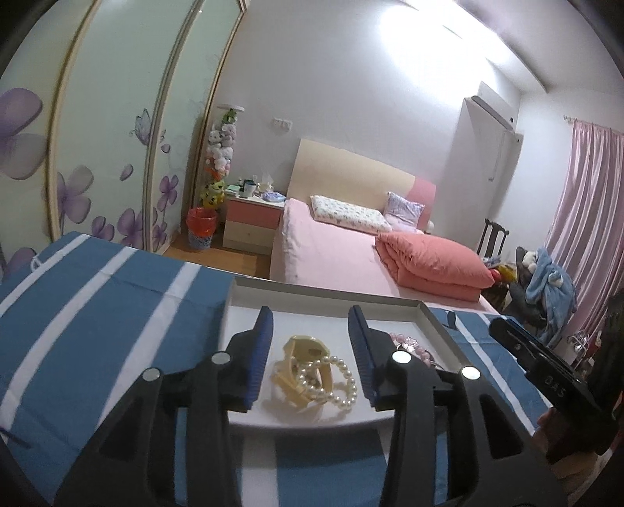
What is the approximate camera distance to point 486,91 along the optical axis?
1.645m

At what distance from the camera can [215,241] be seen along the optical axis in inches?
77.53

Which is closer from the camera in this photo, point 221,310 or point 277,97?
point 221,310

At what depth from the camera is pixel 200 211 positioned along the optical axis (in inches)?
70.68

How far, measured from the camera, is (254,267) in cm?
180.3

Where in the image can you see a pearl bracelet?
[339,380]

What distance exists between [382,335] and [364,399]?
0.185 meters

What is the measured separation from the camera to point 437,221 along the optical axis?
7.943 ft

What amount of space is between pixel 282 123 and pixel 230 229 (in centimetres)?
102.8

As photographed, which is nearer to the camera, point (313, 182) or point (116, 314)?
point (116, 314)

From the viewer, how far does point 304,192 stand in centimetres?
207.3

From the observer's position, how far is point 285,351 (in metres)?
0.227

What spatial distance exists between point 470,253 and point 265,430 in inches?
61.00

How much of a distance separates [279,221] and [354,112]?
3.966 ft

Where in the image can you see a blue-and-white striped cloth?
[97, 312]

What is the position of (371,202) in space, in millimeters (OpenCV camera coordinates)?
(556, -480, 2171)

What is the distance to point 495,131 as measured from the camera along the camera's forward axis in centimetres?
200.8

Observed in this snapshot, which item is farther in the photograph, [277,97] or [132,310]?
[277,97]

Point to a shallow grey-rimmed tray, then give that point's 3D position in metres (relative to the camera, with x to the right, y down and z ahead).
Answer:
(323, 296), at (0.017, 0.063, 0.346)

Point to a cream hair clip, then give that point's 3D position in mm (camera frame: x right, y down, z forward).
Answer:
(304,363), at (-8, 110, 224)

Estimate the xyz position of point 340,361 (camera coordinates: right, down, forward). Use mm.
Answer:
(30, 114, 234)
